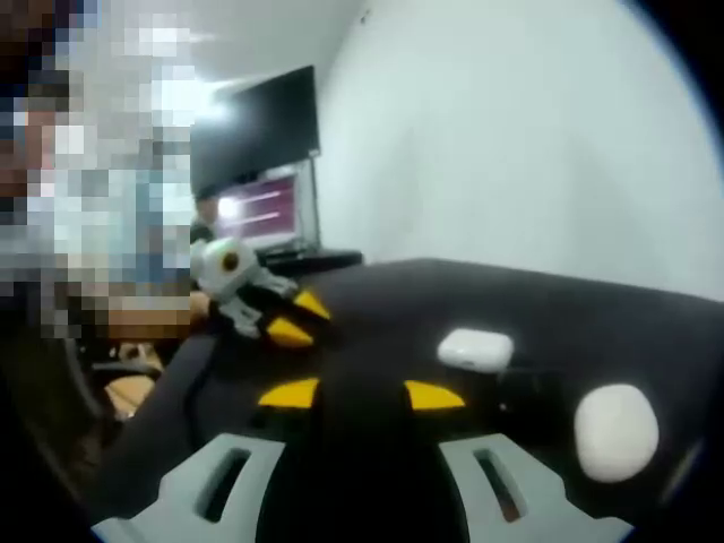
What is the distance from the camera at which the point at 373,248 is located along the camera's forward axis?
1.371 meters

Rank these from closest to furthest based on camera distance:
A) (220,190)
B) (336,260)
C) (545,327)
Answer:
(545,327), (220,190), (336,260)

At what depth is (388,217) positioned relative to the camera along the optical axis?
1.140 meters

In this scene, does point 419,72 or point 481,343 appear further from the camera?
point 419,72

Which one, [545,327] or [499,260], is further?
[499,260]

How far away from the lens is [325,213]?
2.252m

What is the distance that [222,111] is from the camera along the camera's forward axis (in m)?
0.701

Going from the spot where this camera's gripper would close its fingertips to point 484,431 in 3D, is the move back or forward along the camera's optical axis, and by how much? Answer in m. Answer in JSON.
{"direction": "back", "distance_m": 0.065}

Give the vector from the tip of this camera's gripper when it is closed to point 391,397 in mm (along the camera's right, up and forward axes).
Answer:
(8, -26, 15)

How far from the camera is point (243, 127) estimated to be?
2.318ft

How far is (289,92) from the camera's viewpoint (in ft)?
2.075

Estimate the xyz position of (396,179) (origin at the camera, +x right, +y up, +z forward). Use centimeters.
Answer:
(14.9, 41.9, 100.1)

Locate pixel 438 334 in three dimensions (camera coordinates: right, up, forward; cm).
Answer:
(7.7, -6.2, 23.2)

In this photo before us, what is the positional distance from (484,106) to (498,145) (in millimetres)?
124

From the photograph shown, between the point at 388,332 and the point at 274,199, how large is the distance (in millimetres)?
741

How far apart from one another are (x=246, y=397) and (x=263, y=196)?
83.4 cm

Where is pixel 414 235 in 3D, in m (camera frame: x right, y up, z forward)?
(0.213, 0.157, 0.970)

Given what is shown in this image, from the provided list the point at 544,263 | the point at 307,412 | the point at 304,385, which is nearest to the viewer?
the point at 307,412

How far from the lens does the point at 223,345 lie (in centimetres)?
24.0

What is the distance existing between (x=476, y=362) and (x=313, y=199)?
2.599 meters

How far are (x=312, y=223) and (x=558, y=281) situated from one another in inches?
97.19

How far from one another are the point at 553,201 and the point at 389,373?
513mm

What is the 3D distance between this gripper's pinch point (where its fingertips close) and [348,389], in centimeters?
4.5

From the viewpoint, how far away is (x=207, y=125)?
73.4 centimetres

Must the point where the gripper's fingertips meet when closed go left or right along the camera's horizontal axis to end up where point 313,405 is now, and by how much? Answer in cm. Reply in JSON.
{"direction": "left", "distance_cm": 3.2}

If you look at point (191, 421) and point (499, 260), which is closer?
point (191, 421)

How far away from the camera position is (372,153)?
1141 mm
